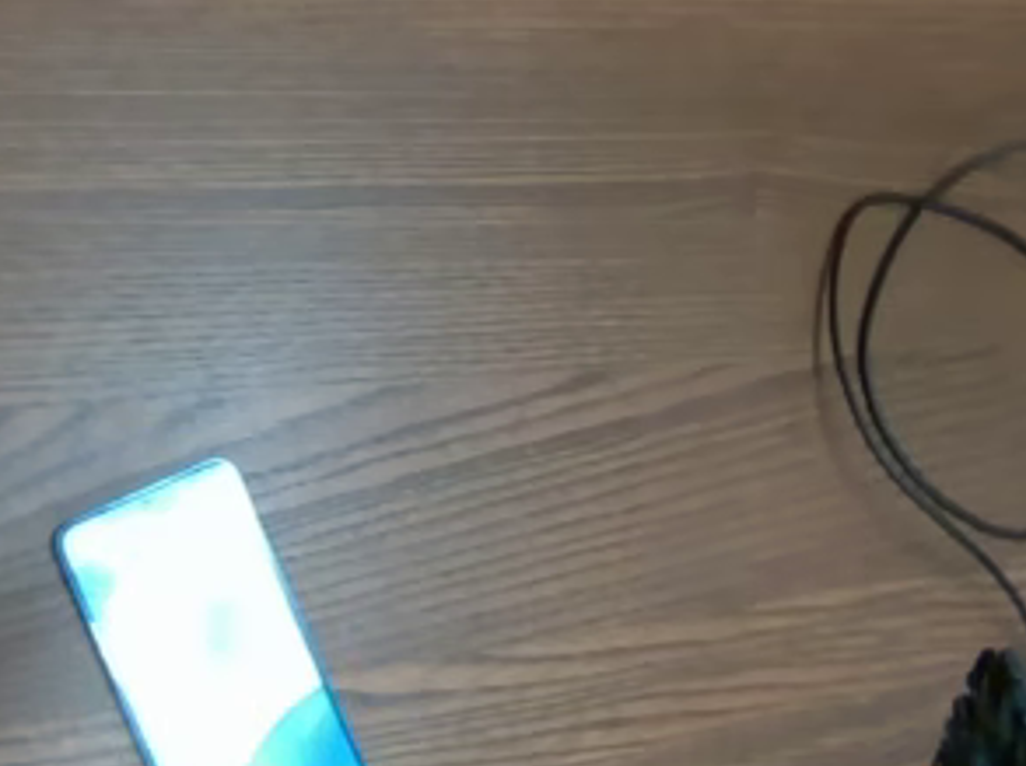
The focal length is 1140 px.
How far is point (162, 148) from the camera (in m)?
0.494
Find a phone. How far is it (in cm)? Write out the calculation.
Position in the image: (173, 568)
Endpoints: (127, 721), (307, 644)
Apparent size = √((307 - 127)² + (721 - 644)²) = 196 px
True size ≈ 7.5 cm
Distance = focal length × true size / apparent size = 1140 × 7.5 / 196 = 43.6 cm
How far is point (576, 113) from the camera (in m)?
0.578
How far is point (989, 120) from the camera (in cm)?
68.9
